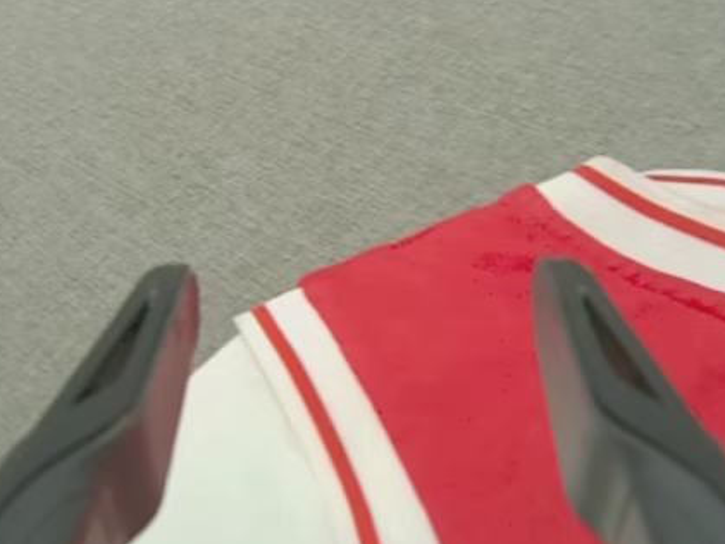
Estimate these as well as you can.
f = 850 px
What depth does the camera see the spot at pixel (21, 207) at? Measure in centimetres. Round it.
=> 26 cm
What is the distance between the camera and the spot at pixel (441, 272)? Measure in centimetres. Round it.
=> 21 cm
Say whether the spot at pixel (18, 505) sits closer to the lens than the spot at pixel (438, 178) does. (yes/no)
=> yes
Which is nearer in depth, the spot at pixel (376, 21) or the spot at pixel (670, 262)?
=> the spot at pixel (670, 262)
